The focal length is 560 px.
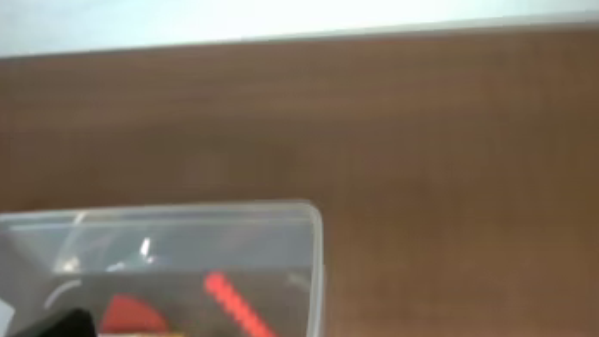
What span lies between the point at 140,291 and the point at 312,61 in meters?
0.358

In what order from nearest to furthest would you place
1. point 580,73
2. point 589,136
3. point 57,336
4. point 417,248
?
1. point 57,336
2. point 417,248
3. point 589,136
4. point 580,73

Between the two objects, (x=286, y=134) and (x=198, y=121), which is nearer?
(x=286, y=134)

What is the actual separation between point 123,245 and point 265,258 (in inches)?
5.31

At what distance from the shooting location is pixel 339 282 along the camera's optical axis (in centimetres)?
54.0

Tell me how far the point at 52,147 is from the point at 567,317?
0.622 m

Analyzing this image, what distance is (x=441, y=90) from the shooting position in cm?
66.7

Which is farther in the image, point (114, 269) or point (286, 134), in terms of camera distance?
point (286, 134)

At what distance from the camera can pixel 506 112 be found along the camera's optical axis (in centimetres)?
62.6

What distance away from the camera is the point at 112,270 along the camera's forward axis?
59.7 cm

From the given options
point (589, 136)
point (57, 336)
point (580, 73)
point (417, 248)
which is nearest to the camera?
point (57, 336)

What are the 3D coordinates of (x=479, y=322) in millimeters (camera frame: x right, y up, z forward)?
(160, -136, 489)

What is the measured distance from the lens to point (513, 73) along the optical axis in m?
0.661

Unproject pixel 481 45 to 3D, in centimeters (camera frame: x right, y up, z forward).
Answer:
(23.9, 16.1, 70.3)

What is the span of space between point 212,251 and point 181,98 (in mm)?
270

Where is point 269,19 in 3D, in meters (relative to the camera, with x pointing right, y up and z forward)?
(-0.040, 0.205, 0.764)

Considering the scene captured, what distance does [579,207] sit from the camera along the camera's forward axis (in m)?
0.535

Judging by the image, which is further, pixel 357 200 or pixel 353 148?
pixel 353 148

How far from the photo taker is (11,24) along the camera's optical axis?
0.829m

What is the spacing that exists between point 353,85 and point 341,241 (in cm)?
22.6

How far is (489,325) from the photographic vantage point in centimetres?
48.5

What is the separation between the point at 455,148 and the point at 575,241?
0.527 ft

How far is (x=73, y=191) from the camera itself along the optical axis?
0.683 m
